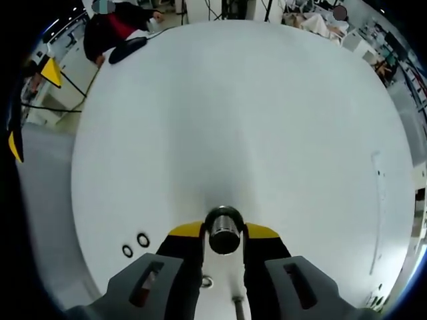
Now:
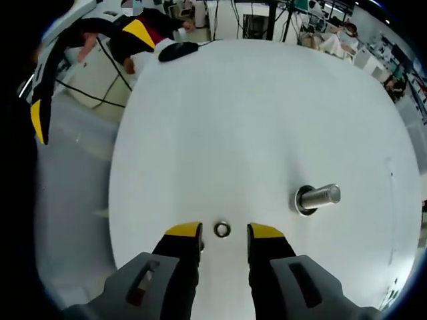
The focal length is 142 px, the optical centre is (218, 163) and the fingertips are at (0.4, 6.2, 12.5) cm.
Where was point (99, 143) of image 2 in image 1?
[60, 157]
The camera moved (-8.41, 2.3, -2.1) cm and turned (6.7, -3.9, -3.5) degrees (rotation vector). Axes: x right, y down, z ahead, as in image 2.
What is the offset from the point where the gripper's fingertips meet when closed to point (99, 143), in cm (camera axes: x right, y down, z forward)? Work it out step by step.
Same point in image 1: (60, 157)
Lens distortion: too large to triangulate
Depth by eye ≈ 18.2 cm
Right of the camera ≈ -20.7 cm
Down from the camera ≈ -3.5 cm
From the fingertips = (right, down, depth) - fingertips = (-20.7, -3.5, 18.2) - (0.4, 6.2, 12.5) = (-21.1, -9.7, 5.7) cm
Between the fingers? no
